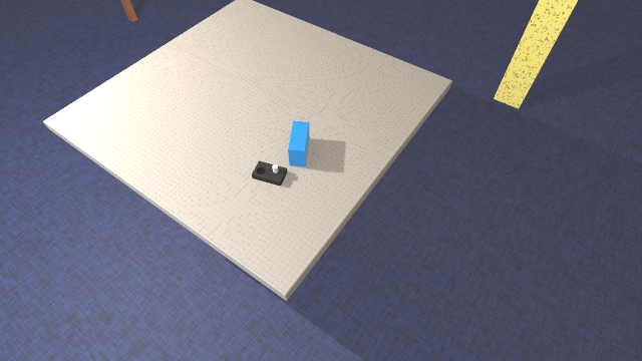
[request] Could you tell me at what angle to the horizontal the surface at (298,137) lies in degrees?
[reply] Roughly 0°.
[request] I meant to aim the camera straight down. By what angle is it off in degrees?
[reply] Roughly 37°.
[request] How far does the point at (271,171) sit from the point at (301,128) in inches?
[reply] Roughly 5 inches.
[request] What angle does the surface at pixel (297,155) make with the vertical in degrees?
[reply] Roughly 1°.
